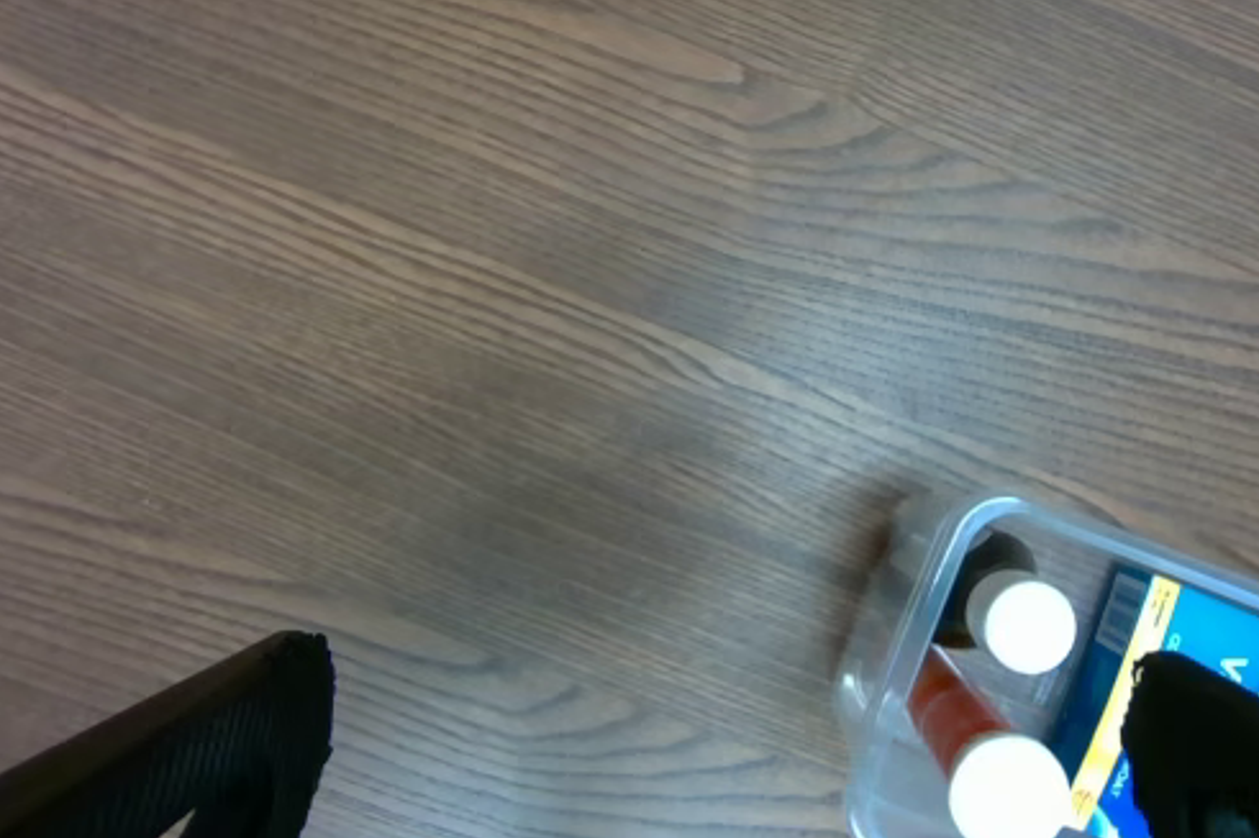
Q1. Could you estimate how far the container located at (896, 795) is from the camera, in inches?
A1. ~14.8 inches

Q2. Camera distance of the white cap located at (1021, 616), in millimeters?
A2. ~261 millimeters

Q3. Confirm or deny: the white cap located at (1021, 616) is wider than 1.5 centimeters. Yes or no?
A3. Yes

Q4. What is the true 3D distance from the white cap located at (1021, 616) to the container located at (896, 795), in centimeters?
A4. ~16.3 centimeters

